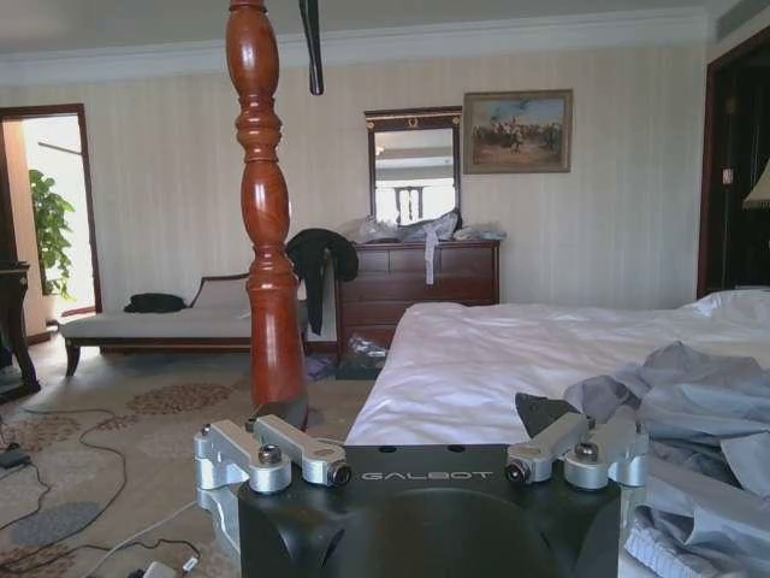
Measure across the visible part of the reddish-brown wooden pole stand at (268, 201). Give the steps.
Actual span ≈ 7.3 cm
Edge pixels: (242, 203), (288, 200)
Span in the image = √((288 − 242)² + (203 − 200)²) = 46 px
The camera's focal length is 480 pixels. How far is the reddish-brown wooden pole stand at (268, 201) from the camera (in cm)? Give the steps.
Depth = focal length × actual span ÷ span in the image = 480 × 7.3 ÷ 46 = 76.2 cm
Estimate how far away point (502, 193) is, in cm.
372.2
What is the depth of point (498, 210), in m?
3.74
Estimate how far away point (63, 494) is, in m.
1.74
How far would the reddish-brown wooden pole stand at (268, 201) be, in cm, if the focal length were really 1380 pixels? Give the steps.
Depth = focal length × actual span ÷ span in the image = 1380 × 7.3 ÷ 46 = 219.0 cm
